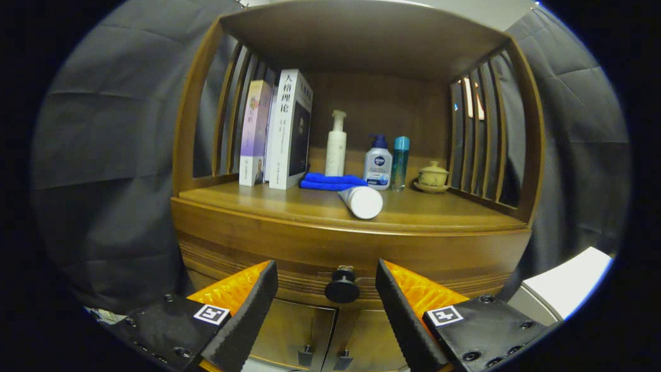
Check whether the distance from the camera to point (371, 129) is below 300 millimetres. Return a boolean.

false

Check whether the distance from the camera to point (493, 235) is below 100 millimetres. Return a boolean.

false

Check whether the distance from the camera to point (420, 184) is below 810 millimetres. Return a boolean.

true

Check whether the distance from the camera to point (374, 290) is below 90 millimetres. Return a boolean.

false

